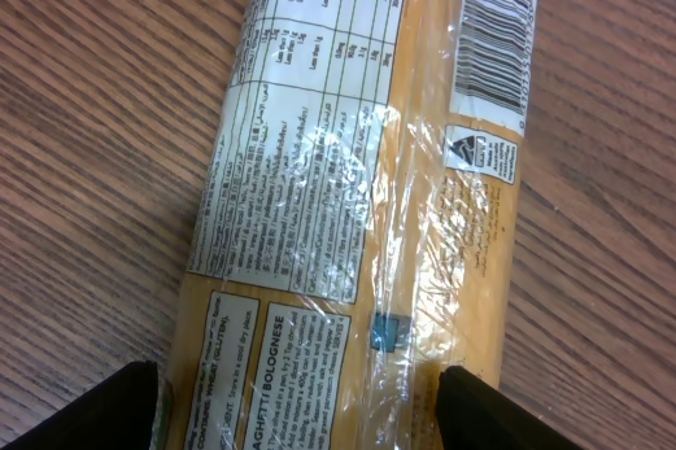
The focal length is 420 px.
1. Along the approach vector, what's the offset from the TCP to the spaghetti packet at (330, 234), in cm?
1.4
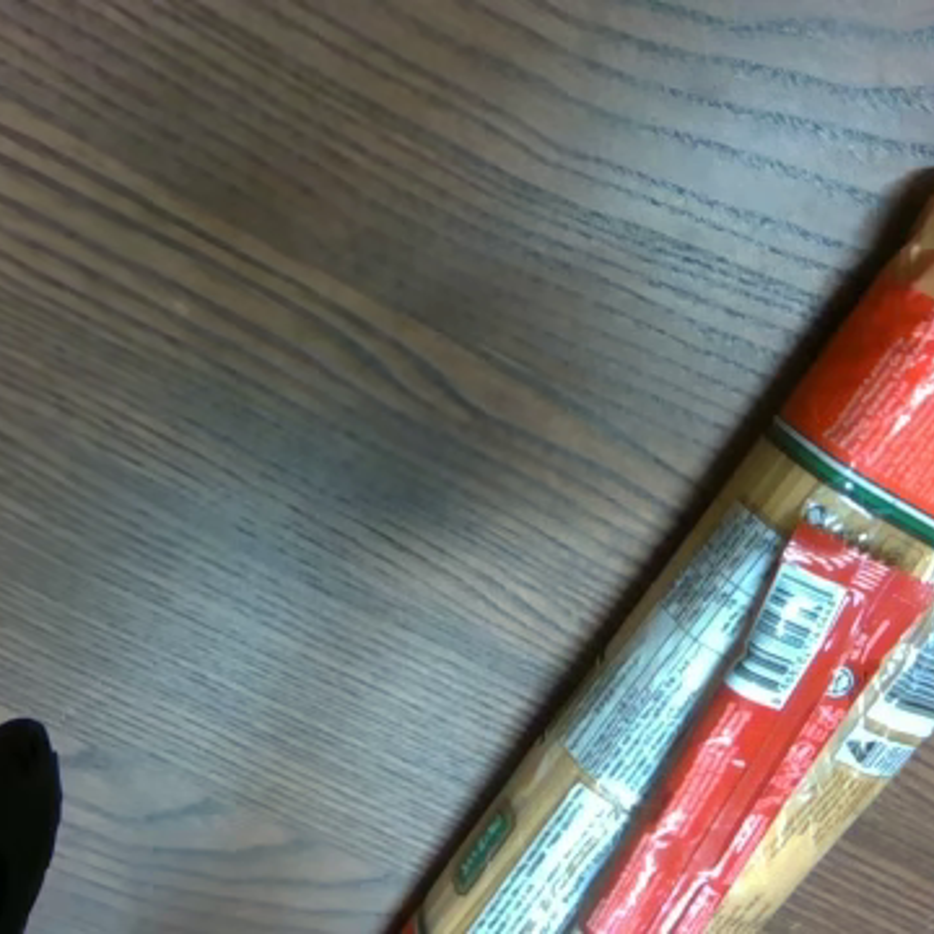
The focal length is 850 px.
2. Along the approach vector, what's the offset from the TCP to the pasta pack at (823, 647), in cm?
8.4
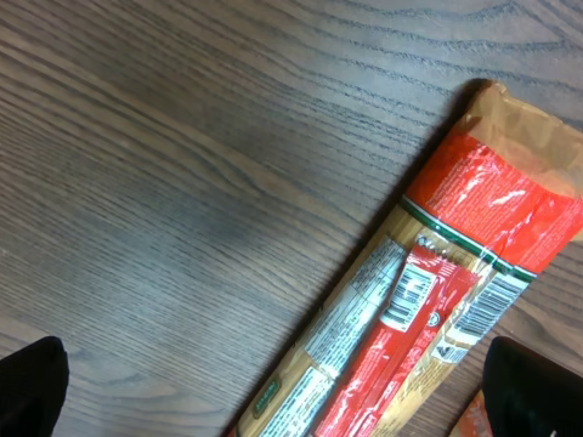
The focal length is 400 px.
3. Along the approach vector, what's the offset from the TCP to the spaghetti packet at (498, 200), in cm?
9.6
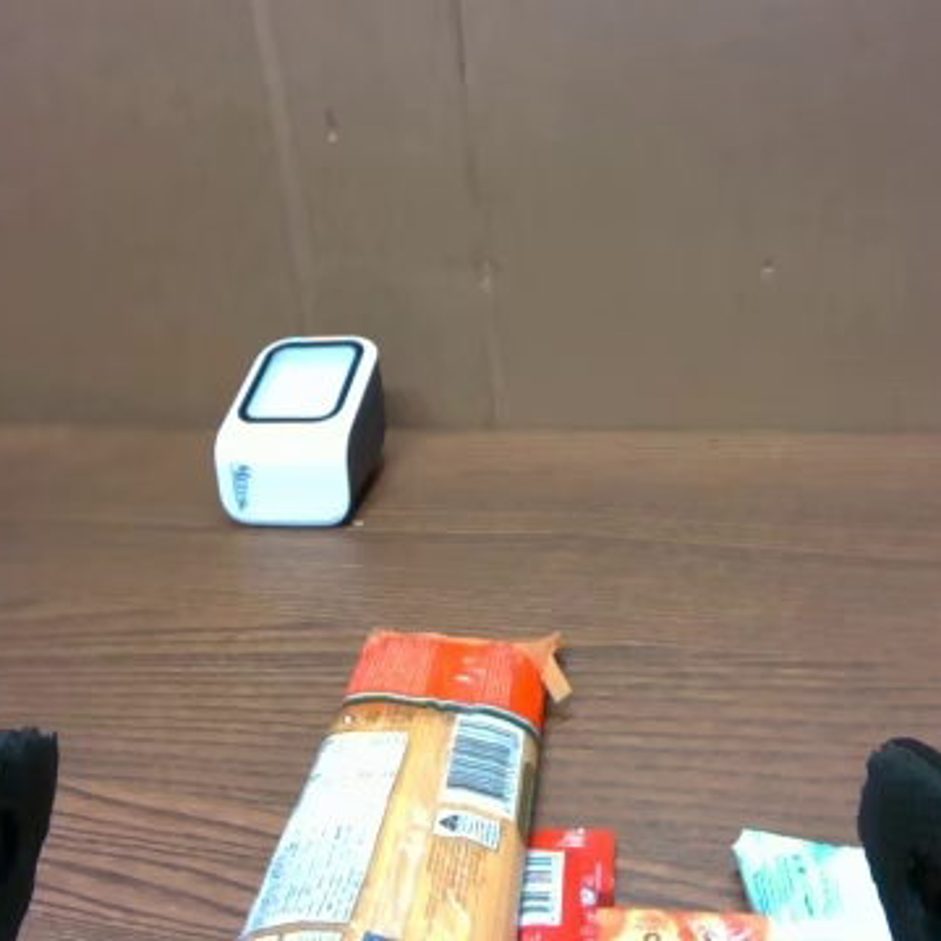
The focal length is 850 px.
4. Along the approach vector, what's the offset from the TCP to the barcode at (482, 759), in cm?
16.5
